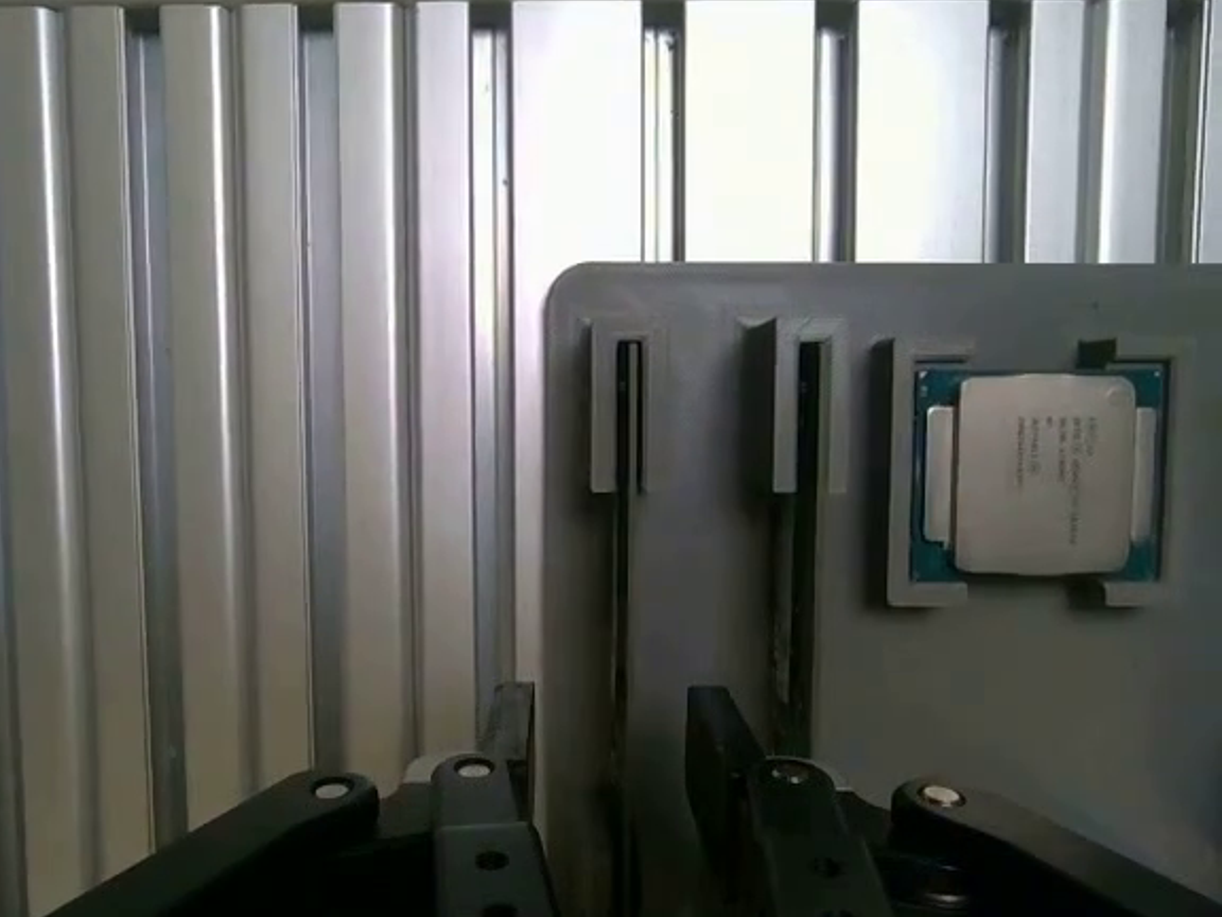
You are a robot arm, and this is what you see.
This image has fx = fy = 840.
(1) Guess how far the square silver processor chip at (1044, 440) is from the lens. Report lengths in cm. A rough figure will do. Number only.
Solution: 17
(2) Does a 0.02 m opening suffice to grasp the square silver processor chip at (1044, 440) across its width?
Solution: No.
